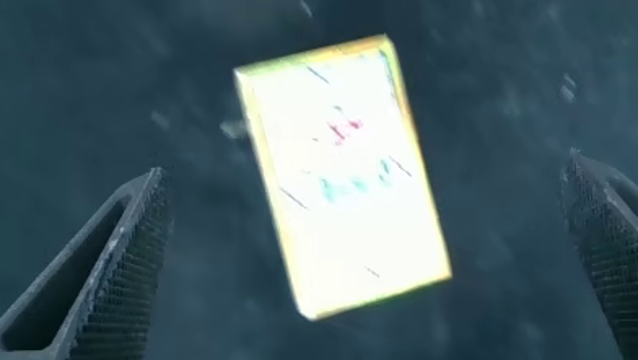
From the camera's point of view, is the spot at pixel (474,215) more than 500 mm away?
Nope
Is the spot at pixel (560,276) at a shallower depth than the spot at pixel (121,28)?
Nope
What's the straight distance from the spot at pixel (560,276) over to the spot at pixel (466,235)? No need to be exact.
Taking depth into account, the spot at pixel (560,276) and the spot at pixel (466,235) are 51 mm apart.
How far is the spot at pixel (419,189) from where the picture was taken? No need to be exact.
The scene depth at the spot at pixel (419,189) is 209 mm.
